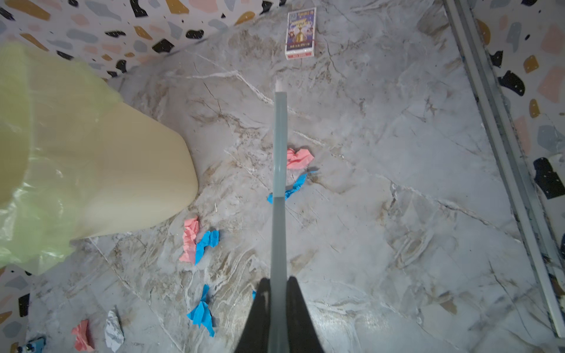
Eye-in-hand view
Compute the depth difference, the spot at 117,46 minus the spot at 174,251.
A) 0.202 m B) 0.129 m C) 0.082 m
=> C) 0.082 m
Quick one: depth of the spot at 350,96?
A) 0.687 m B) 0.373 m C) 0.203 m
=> B) 0.373 m
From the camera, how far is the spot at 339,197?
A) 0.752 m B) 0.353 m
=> B) 0.353 m
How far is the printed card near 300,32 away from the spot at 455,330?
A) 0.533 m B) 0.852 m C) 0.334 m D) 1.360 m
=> A) 0.533 m
